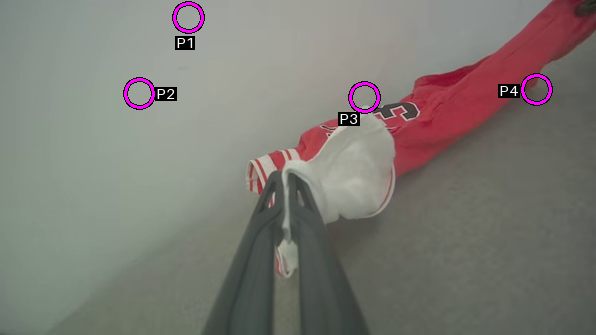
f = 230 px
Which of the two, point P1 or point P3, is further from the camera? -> Point P3
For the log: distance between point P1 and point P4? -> 0.490 m
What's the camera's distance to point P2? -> 0.328 m
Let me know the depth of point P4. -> 0.298 m
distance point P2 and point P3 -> 0.401 m
